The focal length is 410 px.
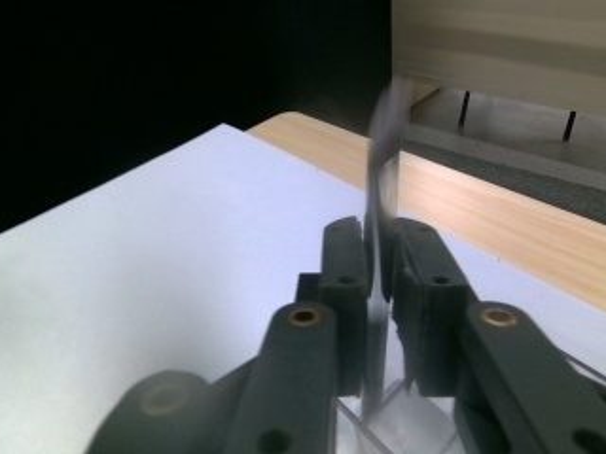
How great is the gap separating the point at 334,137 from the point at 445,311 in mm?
450

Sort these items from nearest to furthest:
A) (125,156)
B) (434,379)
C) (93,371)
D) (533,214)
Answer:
(434,379), (93,371), (533,214), (125,156)

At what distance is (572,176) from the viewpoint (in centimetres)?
131.9

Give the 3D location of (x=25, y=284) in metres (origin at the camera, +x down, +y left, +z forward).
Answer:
(0.049, 0.234, 0.369)

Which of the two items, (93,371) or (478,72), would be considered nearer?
(93,371)

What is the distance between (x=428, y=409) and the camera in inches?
8.36

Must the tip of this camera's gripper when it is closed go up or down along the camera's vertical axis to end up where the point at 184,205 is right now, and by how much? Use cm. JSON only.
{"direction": "up", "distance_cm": 3.0}

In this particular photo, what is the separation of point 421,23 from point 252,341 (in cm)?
144.9

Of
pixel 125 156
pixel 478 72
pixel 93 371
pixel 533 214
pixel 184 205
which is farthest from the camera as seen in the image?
pixel 478 72

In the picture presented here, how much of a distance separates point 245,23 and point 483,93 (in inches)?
35.57

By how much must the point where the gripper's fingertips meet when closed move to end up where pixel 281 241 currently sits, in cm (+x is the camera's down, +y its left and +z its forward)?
(0.3, 3.6, 23.2)

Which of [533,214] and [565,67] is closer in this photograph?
[533,214]

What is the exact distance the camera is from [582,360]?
21.2cm

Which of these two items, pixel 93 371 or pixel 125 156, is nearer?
pixel 93 371

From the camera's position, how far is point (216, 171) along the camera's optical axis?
0.45 m

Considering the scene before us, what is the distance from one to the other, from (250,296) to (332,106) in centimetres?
91.7

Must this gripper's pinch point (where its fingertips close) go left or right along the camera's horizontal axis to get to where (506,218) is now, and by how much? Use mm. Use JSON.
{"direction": "right", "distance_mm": 156}

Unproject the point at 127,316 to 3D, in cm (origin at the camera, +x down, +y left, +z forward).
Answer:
(6.6, 12.8, 31.5)

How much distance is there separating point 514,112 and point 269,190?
1.67 meters

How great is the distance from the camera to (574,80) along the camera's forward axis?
3.693 feet

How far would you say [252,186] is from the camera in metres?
0.41

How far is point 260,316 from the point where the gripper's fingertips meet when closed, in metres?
0.19

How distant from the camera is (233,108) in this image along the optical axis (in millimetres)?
919

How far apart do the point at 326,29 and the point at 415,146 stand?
2.578 ft

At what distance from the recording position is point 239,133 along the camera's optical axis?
51.2cm

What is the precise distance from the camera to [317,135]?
51.6 centimetres

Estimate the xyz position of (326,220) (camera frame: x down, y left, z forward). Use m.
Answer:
(-0.006, -0.021, 0.349)
